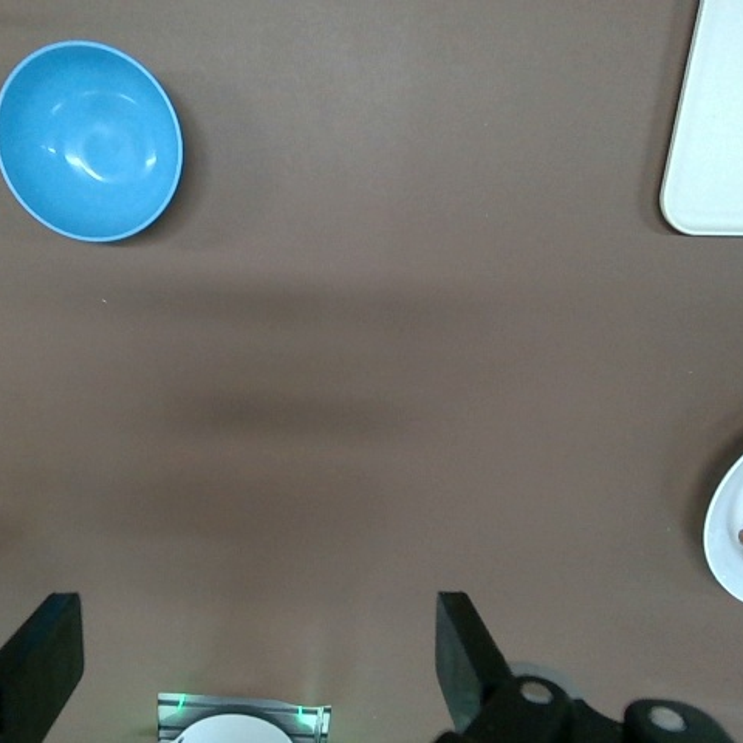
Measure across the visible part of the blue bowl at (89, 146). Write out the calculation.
Actual size ≈ 13.5 cm
Edges: (88, 42), (88, 240)
Apparent size = 240 − 42 = 198 px
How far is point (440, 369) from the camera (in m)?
0.54
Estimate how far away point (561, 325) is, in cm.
52.1
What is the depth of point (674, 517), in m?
0.58
